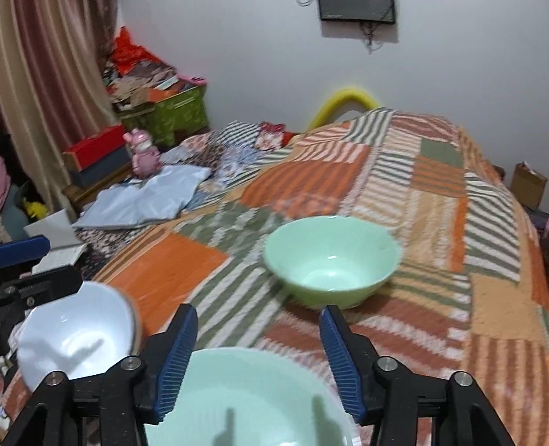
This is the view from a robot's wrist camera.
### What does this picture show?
It shows black and blue gripper fingers in front of a bed with a striped patchwork cover, with pale green and white bowls in view and a cluttered corner behind.

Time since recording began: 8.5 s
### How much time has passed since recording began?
8.5 seconds have passed since recording began.

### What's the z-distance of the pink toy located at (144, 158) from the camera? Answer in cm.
roughly 101.1 cm

